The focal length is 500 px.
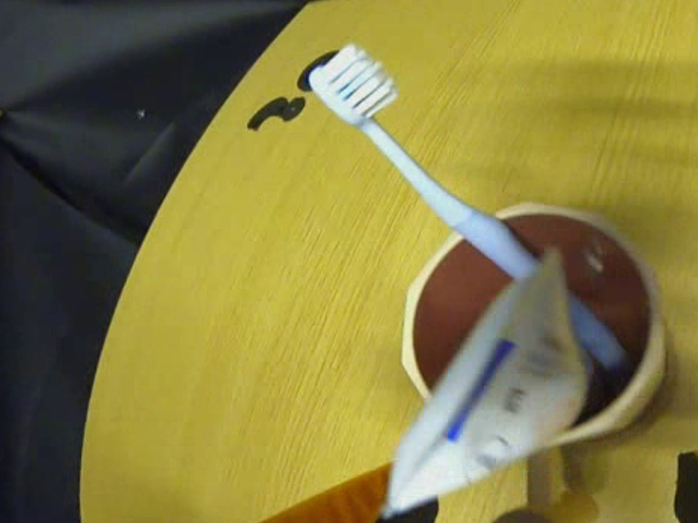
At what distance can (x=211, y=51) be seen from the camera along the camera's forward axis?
0.58 metres

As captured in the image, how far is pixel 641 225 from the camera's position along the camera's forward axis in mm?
210

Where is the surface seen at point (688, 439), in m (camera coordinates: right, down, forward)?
(0.140, 0.094, 0.161)

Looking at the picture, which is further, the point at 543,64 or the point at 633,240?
the point at 543,64

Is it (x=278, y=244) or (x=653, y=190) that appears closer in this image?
(x=653, y=190)

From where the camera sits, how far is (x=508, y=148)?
276 mm

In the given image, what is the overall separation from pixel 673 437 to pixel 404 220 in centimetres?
20.6

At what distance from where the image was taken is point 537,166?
0.850 ft

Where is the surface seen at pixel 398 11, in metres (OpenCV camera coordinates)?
(0.026, -0.272, 0.416)

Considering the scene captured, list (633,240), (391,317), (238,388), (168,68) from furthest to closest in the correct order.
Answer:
(168,68)
(238,388)
(391,317)
(633,240)

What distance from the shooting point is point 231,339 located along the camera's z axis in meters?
0.35

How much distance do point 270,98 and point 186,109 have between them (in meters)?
0.28

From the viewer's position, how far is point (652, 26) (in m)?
0.25

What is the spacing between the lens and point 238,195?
41.5 centimetres

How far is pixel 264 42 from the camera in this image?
570 mm

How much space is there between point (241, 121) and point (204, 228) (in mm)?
132

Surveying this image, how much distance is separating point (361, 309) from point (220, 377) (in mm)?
135

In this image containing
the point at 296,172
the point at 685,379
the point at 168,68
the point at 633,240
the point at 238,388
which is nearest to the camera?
the point at 685,379

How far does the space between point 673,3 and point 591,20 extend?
6.6cm

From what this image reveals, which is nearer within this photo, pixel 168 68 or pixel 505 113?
pixel 505 113

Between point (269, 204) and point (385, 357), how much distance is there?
18.1 centimetres

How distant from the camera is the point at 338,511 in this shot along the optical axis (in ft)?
0.38

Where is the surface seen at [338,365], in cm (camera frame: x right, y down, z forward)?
(-0.9, 6.9, 28.6)
